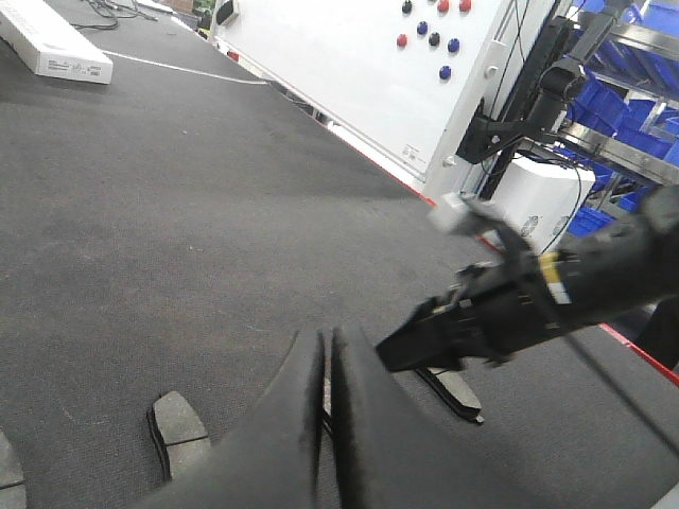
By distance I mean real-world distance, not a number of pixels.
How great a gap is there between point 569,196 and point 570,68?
22.03 inches

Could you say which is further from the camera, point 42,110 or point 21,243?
point 42,110

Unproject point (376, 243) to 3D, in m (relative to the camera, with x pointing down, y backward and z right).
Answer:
(0.020, -0.845, 0.077)

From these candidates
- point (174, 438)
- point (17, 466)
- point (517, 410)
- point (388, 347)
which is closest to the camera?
point (17, 466)

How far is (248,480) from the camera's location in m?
0.065

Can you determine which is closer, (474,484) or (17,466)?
(474,484)

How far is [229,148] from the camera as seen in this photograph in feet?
3.266

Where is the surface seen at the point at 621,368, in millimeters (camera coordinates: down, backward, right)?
(198, -757, 420)

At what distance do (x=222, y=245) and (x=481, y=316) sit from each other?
37.7cm

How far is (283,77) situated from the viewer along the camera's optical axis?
161.1cm

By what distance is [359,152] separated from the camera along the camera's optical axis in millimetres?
1297

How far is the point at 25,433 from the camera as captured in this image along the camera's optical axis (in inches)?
14.08

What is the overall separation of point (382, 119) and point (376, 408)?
49.64 inches

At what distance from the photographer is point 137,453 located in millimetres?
375

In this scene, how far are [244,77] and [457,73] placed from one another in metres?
0.700

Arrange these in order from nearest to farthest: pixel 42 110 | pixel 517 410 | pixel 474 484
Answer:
1. pixel 474 484
2. pixel 517 410
3. pixel 42 110

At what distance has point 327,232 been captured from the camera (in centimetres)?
81.3

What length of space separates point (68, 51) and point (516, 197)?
1192mm

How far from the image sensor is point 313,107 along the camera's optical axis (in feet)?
4.929

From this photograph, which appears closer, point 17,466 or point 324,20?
point 17,466

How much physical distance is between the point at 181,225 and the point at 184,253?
0.227 ft

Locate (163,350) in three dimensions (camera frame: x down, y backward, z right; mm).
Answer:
(107, -470, -148)

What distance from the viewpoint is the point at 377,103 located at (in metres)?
1.318
